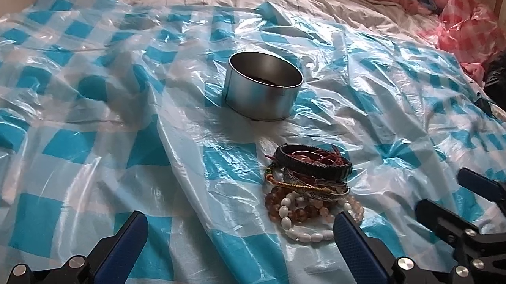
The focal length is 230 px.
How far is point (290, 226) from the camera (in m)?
0.177
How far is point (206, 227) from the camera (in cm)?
16.5
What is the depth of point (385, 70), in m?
0.388
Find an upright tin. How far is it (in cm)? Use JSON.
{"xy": [263, 91], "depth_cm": 25.6}
